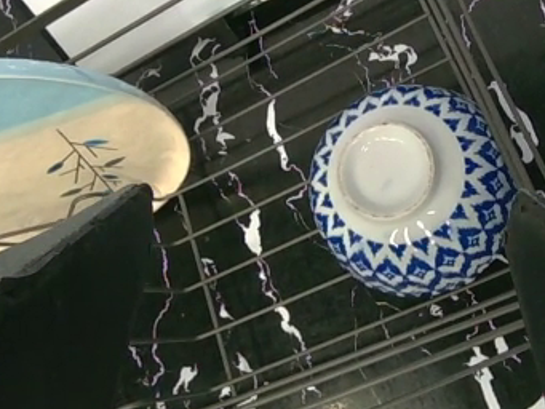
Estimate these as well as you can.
In this image, the bowl seen at (x=408, y=189) sits on the gripper's right.
Measured from the camera, the bowl seen at (x=408, y=189) is 0.295 metres away.
